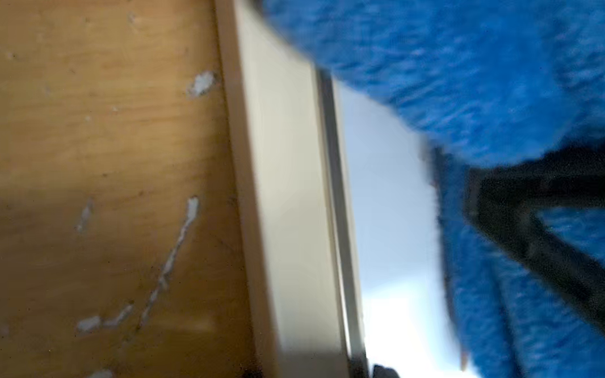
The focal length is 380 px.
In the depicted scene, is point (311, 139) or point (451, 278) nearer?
point (311, 139)

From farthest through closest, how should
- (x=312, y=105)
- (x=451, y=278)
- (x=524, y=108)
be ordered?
(x=451, y=278) > (x=312, y=105) > (x=524, y=108)

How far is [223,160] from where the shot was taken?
9.4 centimetres

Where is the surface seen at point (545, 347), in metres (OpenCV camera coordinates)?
(0.054, 0.033, 0.087)

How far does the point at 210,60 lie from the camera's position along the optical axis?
0.302 feet

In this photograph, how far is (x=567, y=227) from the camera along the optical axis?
0.08 metres

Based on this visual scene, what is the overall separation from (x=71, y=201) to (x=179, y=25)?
0.04m

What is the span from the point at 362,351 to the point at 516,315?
0.122ft

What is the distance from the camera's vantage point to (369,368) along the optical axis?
0.11m

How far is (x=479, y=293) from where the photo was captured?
0.335 feet

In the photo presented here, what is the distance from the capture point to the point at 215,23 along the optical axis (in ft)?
0.30

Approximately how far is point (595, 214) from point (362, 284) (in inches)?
2.13

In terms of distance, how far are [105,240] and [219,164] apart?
0.03 meters

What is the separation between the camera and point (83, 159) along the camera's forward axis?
85 millimetres

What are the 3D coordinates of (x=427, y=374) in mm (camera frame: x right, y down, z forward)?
(37, 51, 115)

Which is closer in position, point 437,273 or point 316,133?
point 316,133

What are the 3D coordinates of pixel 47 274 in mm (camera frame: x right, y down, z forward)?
(-55, 17, 84)

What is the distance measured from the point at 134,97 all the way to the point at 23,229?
35mm

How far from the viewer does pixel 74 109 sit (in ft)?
0.28

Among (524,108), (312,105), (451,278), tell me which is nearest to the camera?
(524,108)

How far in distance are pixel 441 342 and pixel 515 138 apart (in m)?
0.07

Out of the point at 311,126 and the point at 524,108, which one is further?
the point at 311,126

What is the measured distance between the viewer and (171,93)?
9.0cm
